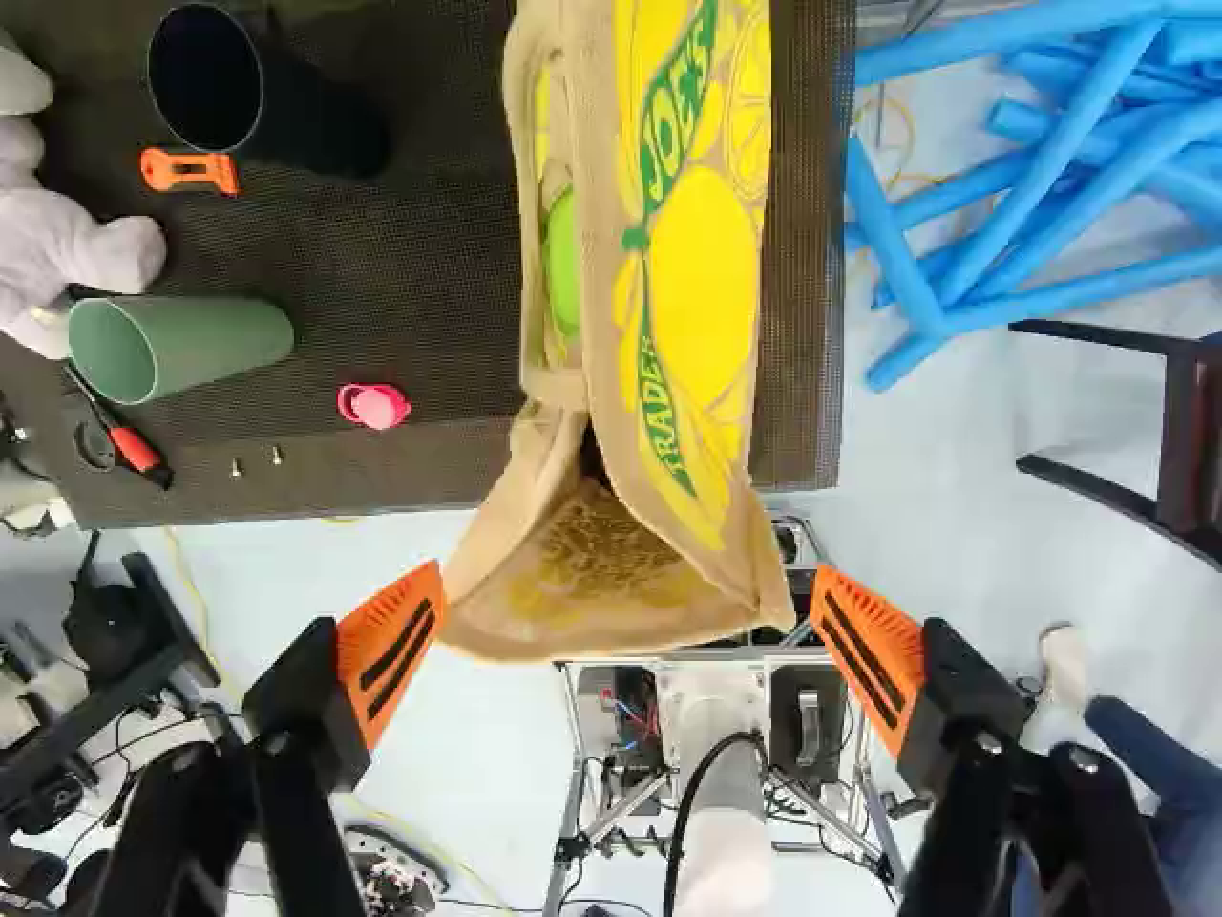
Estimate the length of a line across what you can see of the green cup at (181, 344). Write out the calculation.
Actual span ≈ 8.3 cm
Edges: (181, 298), (181, 390)
Span in pixels = 390 − 298 = 92 px
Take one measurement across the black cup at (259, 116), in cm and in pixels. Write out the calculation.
Actual span ≈ 7.6 cm
Edges: (239, 153), (293, 56)
Span in pixels = √((293 − 239)² + (153 − 56)²) = 111 px
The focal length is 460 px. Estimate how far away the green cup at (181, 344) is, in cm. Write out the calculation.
Distance = focal length × actual span ÷ span in pixels = 460 × 8.3 ÷ 92 = 41.5 cm
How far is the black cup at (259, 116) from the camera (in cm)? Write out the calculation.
Distance = focal length × actual span ÷ span in pixels = 460 × 7.6 ÷ 111 = 31.5 cm
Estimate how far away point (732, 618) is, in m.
0.22
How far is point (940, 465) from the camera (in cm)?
115.1
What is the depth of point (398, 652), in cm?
14.2
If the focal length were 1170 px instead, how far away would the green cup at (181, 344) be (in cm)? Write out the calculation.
Distance = focal length × actual span ÷ span in pixels = 1170 × 8.3 ÷ 92 = 105.6 cm
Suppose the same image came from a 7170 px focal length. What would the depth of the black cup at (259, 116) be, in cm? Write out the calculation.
Distance = focal length × actual span ÷ span in pixels = 7170 × 7.6 ÷ 111 = 490.9 cm
